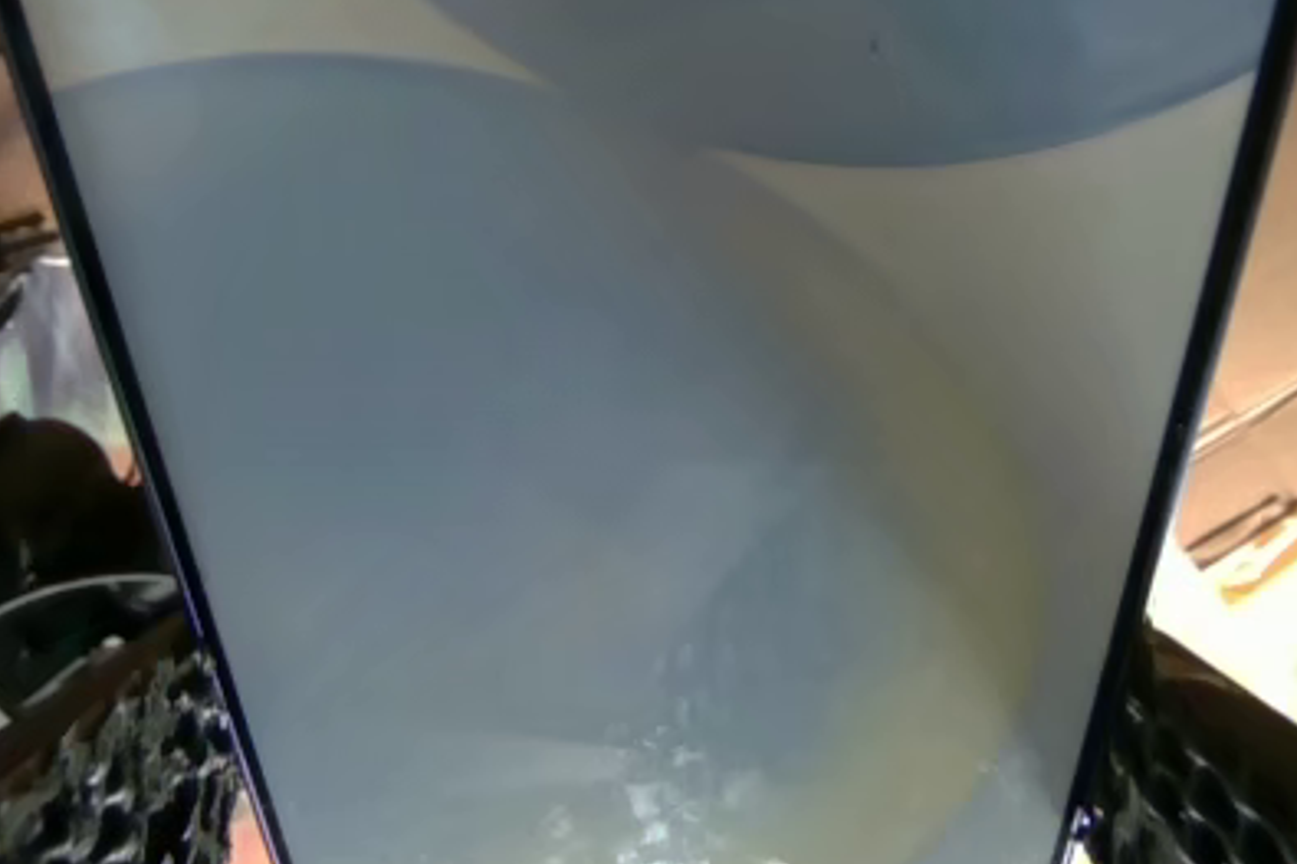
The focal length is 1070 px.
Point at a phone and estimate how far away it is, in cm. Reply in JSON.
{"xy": [651, 103], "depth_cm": 6.3}
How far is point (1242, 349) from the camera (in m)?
0.98
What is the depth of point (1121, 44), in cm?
6.1
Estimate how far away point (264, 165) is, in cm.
6.5
